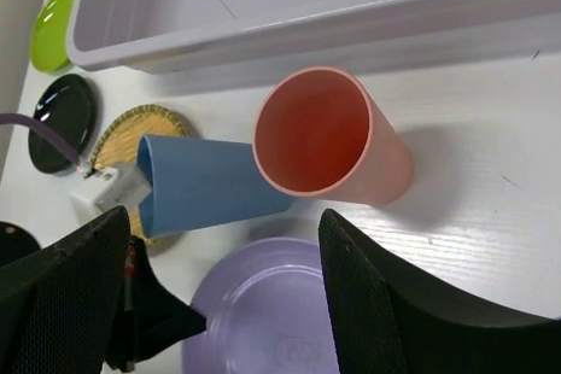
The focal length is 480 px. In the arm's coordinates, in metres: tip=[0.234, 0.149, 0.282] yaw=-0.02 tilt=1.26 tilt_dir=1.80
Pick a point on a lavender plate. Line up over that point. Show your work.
Lavender plate: pixel (261, 369)
Going straight down, the gripper lands at: (451, 272)
Offset right in the picture ≈ -0.165 m
Offset up in the picture ≈ -0.077 m
Picture right, in the arm's axes = (cos(yaw), sin(yaw)) = (cos(-0.02), sin(-0.02)) = (1.000, -0.020)
Picture up, in the arm's axes = (-sin(yaw), cos(yaw)) = (0.020, 1.000)
Move = offset right · picture right + offset up · picture up = -0.165 · (1.000, -0.020) + (-0.077) · (0.020, 1.000) = (-0.167, -0.074) m
Goal = tip + move = (0.234, 0.149) + (-0.167, -0.074) = (0.067, 0.075) m
Distance to move = √((-0.167)² + (-0.074)²) = 0.183 m
Lined up before moving (within 0.02 m)? 0.183 ≥ 0.02, so no
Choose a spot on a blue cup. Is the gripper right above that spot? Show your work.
Blue cup: pixel (208, 182)
Going straight down, the gripper lands at: (451, 272)
Offset right in the picture ≈ -0.147 m
Offset up in the picture ≈ 0.069 m
Picture right, in the arm's axes = (cos(yaw), sin(yaw)) = (cos(-0.02), sin(-0.02)) = (1.000, -0.020)
Picture up, in the arm's axes = (-sin(yaw), cos(yaw)) = (0.020, 1.000)
Move = offset right · picture right + offset up · picture up = -0.147 · (1.000, -0.020) + 0.069 · (0.020, 1.000) = (-0.146, 0.072) m
Goal = tip + move = (0.234, 0.149) + (-0.146, 0.072) = (0.088, 0.221) m
Distance to move = √((-0.146)² + 0.072²) = 0.163 m
Lined up (within 0.02 m)? 0.163 ≥ 0.02, so no
